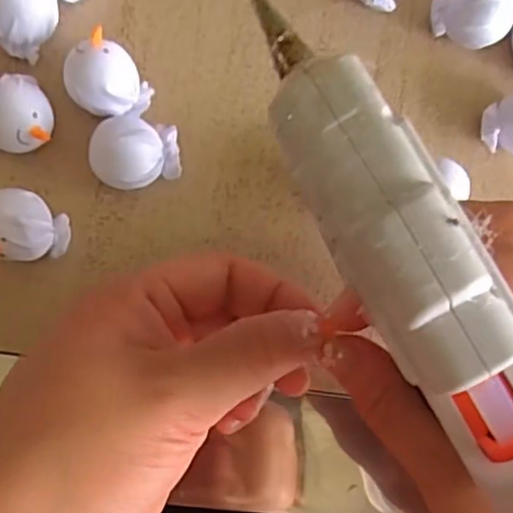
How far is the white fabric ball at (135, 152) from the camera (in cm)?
22.9
